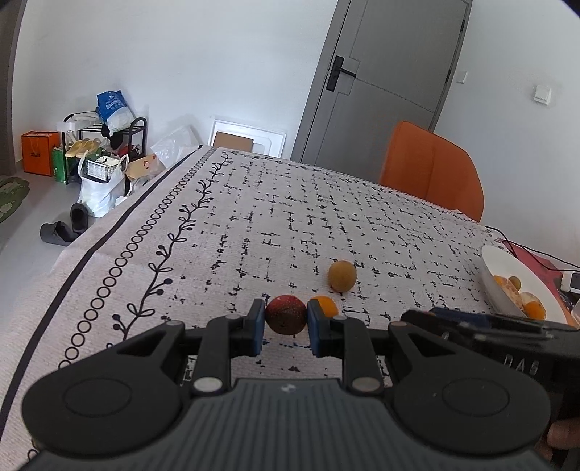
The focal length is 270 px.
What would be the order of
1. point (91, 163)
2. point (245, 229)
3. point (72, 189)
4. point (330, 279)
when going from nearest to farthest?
1. point (330, 279)
2. point (245, 229)
3. point (91, 163)
4. point (72, 189)

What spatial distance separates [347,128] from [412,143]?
0.954 m

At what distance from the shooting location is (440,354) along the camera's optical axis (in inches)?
2.86

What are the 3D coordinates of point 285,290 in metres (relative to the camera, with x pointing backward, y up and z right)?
(-0.218, -0.039, -0.002)

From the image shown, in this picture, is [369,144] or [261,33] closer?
[261,33]

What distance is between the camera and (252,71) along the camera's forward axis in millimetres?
1386

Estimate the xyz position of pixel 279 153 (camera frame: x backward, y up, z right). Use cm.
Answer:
(-165.7, 56.4, -5.5)

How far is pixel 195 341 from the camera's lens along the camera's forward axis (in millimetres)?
89

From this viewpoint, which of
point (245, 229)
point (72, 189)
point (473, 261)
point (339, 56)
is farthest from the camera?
point (72, 189)

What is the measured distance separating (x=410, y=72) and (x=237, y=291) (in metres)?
1.813

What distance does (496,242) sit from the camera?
1.575ft

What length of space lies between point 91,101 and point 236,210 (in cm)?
196.1

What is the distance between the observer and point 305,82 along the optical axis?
4.690 ft

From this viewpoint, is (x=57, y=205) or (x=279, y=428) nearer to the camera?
(x=279, y=428)

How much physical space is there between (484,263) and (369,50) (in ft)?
5.199

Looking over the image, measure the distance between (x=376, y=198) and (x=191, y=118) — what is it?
1.505 metres

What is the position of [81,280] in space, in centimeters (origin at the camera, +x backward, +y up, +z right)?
(-15.8, -2.9, -15.5)

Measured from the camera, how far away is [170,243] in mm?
222

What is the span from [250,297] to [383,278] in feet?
0.476

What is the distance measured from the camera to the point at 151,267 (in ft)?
0.634

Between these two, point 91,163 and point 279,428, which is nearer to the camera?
point 279,428

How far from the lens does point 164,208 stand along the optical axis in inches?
10.43

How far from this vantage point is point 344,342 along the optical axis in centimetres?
8.4
